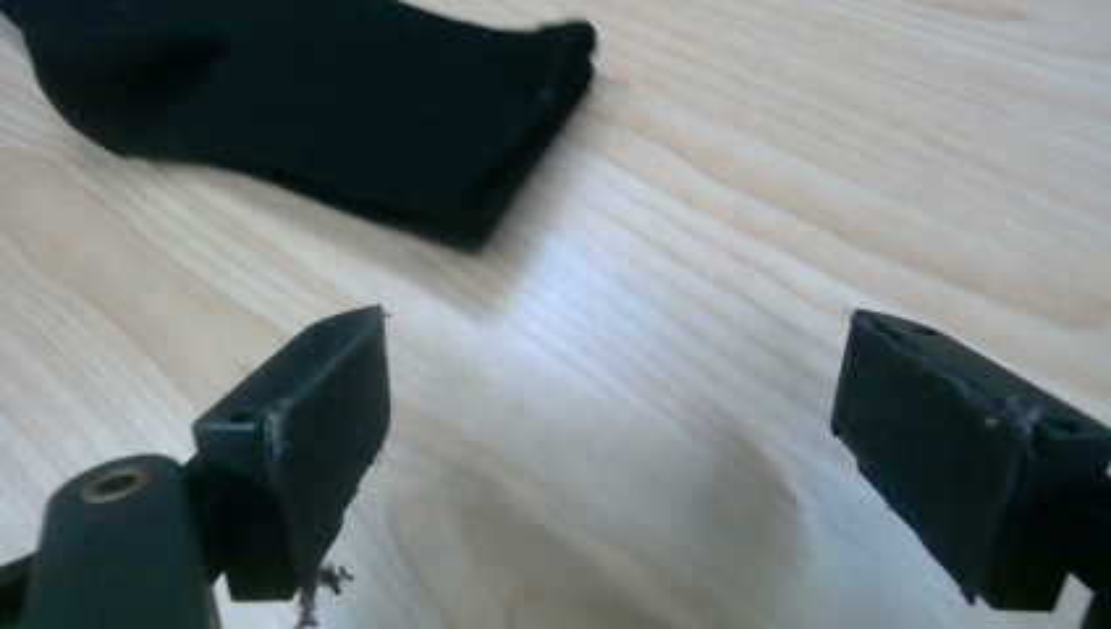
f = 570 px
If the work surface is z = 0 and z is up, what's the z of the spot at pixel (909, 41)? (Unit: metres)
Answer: 0.000 metres.
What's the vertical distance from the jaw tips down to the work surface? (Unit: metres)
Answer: 0.016 metres.
